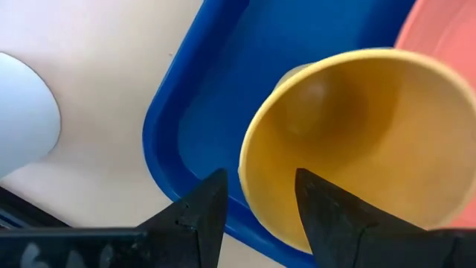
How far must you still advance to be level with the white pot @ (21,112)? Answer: 90mm
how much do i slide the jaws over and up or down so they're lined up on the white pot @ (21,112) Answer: left: 186mm; up: 9mm
